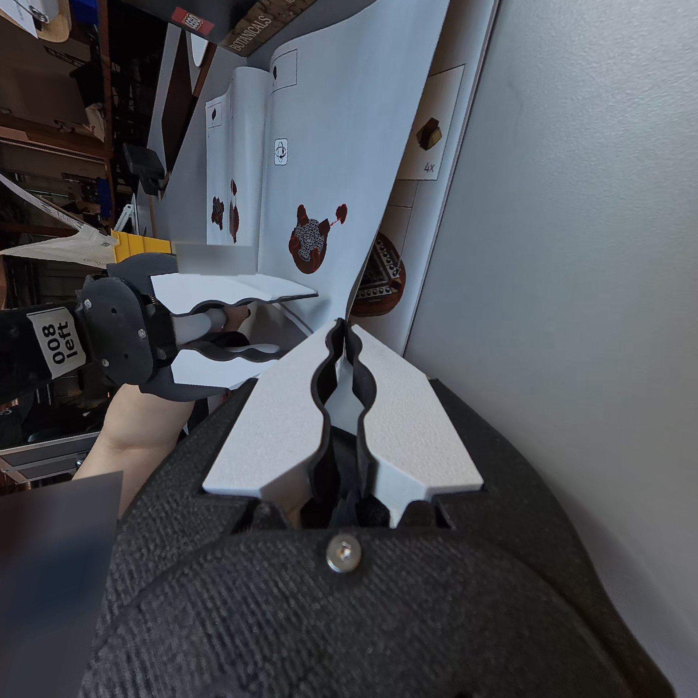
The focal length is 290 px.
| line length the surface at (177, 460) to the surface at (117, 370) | 17.6 cm. |
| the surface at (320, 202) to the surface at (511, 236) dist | 12.8 cm. |
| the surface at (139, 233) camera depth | 115.7 cm. |
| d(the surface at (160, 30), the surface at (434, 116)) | 271.2 cm. |
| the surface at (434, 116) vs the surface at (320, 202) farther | The surface at (320, 202). |
